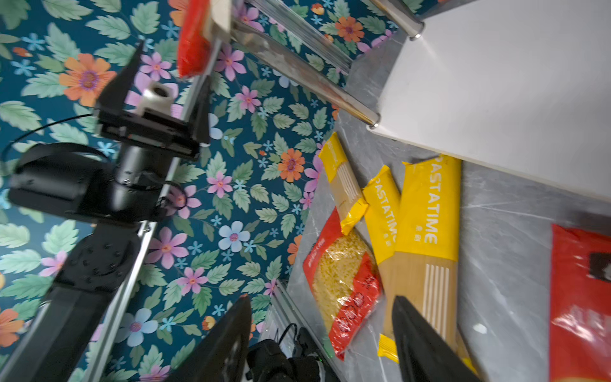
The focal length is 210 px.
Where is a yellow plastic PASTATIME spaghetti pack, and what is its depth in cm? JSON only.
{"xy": [418, 271], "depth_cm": 28.5}
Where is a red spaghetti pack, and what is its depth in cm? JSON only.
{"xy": [340, 269], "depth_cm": 42.1}
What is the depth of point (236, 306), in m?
0.083
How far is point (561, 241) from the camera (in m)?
0.193
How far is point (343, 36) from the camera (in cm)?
66.1
